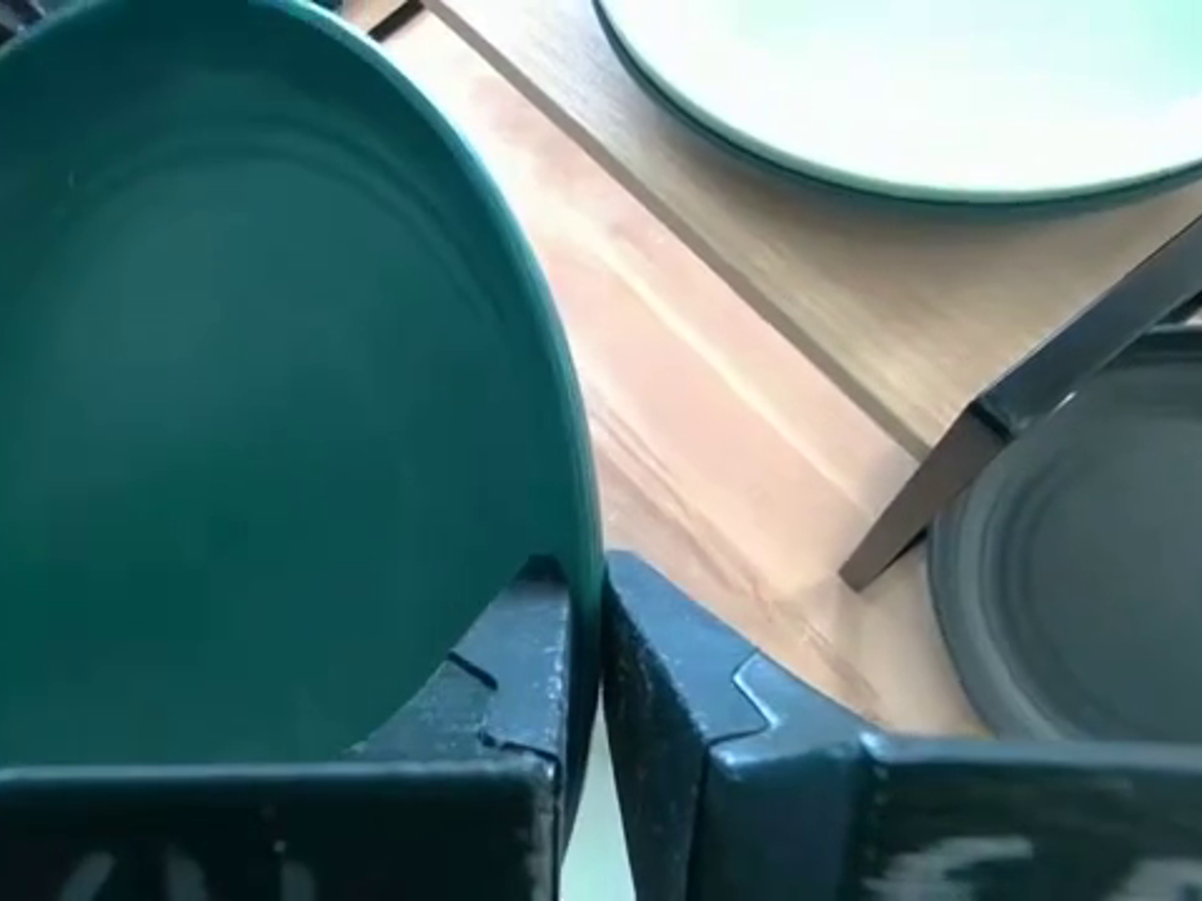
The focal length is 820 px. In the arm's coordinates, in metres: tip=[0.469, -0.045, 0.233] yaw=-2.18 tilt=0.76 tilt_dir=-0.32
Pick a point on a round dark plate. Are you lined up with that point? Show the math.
Round dark plate: pixel (1108, 551)
Going straight down, the gripper lands at: (681, 702)
Error right in the picture ≈ 0.163 m
Error up in the picture ≈ 0.053 m
Picture right, in the arm's axes = (cos(yaw), sin(yaw)) = (cos(-2.18), sin(-2.18)) = (-0.572, -0.820)
Picture up, in the arm's axes = (-sin(yaw), cos(yaw)) = (0.820, -0.572)
Move = error right × picture right + error up × picture up = 0.163 × (-0.572, -0.820) + 0.053 × (0.820, -0.572) = (-0.050, -0.164) m
Target = tip + move = (0.469, -0.045) + (-0.050, -0.164) = (0.419, -0.209) m
Length of the move = √((-0.050)² + (-0.164)²) = 0.171 m
Lined up (within 0.02 m)? 0.171 ≥ 0.02, so no
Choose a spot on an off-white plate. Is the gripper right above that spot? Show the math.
Off-white plate: pixel (985, 101)
Going straight down, the gripper lands at: (681, 702)
Error right in the picture ≈ 0.095 m
Error up in the picture ≈ 0.138 m
Picture right, in the arm's axes = (cos(yaw), sin(yaw)) = (cos(-2.18), sin(-2.18)) = (-0.572, -0.820)
Picture up, in the arm's axes = (-sin(yaw), cos(yaw)) = (0.820, -0.572)
Move = error right × picture right + error up × picture up = 0.095 × (-0.572, -0.820) + 0.138 × (0.820, -0.572) = (0.059, -0.157) m
Target = tip + move = (0.469, -0.045) + (0.059, -0.157) = (0.528, -0.202) m
Length of the move = √(0.059² + (-0.157)²) = 0.168 m
Lined up (within 0.02 m)? 0.168 ≥ 0.02, so no
